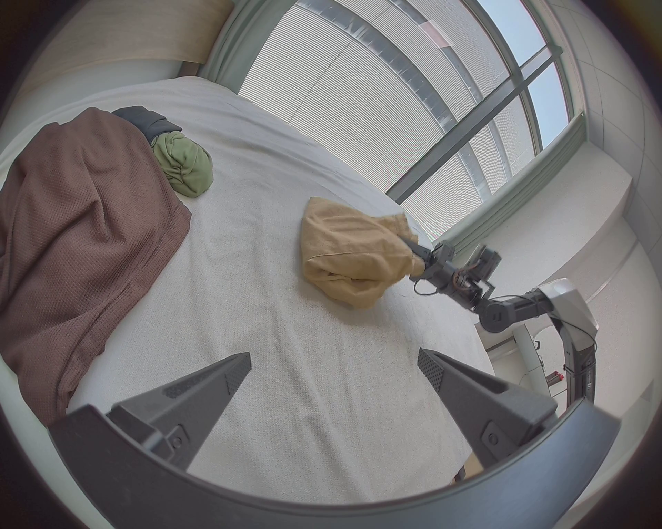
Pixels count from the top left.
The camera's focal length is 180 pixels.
> If I'm looking through this camera, how far away is point (430, 199)?
Around 137.8 cm.
> From the camera's point of view, is point (280, 133) or point (373, 245) farther away?
Point (280, 133).
> How far does the camera sit from point (273, 327)?
Around 19.2 cm.
> Please tell me the depth of point (336, 234) as seen from the camera.
Around 28.7 cm.
> Estimate the camera's range to point (359, 135).
Around 104.8 cm.
> Estimate depth: point (341, 369).
Around 21.3 cm.
